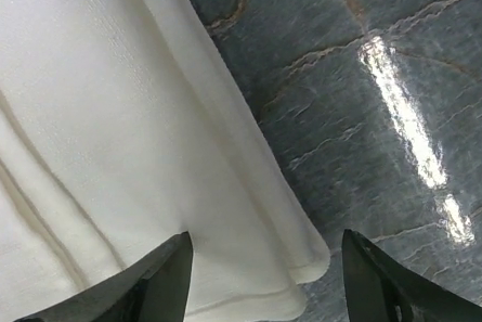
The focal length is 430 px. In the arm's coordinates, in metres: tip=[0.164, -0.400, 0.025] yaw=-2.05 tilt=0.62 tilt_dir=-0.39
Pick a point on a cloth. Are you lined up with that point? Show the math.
Cloth: pixel (89, 132)
Where the gripper would land if lowered straight down: (266, 239)
Error right in the image: about -0.065 m
Error up in the image: about 0.037 m
Image right, in the arm's axes = (cos(yaw), sin(yaw)) = (cos(-2.05), sin(-2.05)) = (-0.461, -0.887)
Image up, in the arm's axes = (-sin(yaw), cos(yaw)) = (0.887, -0.461)
Move = error right * image right + error up * image up = -0.065 * (-0.461, -0.887) + 0.037 * (0.887, -0.461) = (0.063, 0.041) m
New position = tip + move = (0.164, -0.400) + (0.063, 0.041) = (0.227, -0.359) m
Length of the move = sqrt(0.063^2 + 0.041^2) = 0.075 m
Lined up (within 0.02 m)? 0.075 >= 0.02, so no
